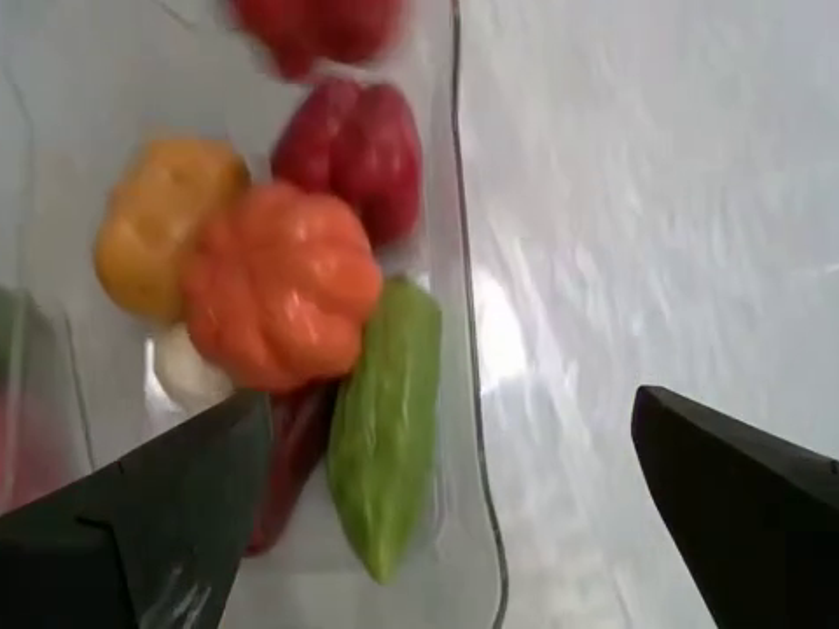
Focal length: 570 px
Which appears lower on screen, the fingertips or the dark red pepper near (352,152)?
In the photo, the fingertips appear lower than the dark red pepper near (352,152).
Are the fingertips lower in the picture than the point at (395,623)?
No.
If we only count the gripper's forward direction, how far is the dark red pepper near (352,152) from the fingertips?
Still 0.162m.
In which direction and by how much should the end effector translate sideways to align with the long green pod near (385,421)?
0.016m to the left to line up with the long green pod near (385,421).
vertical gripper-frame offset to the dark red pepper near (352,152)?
Move 0.036m up.
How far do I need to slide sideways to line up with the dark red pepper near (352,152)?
Around 0.030m to the left.
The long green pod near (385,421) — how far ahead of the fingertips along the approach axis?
0.115m in the pointing direction.
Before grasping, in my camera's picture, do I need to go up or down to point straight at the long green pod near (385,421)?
Go down.
